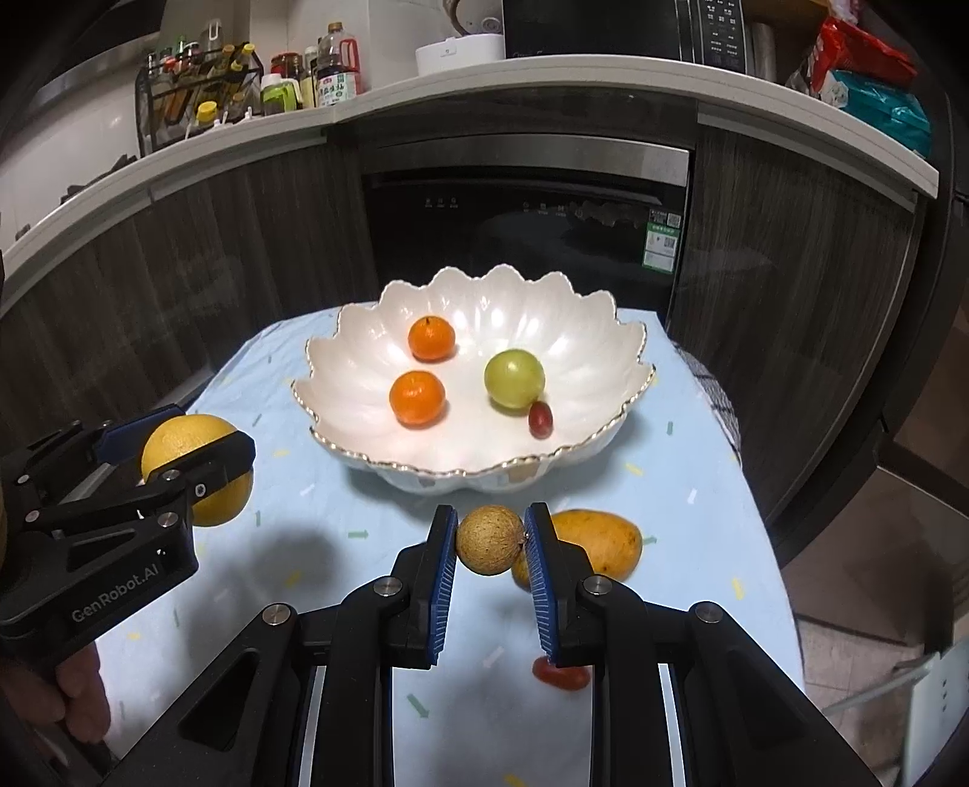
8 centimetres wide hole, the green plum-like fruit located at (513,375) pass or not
yes
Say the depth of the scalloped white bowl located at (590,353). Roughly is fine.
33 centimetres
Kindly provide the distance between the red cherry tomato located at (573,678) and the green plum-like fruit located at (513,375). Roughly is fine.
21 centimetres
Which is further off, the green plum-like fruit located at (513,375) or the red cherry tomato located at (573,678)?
the green plum-like fruit
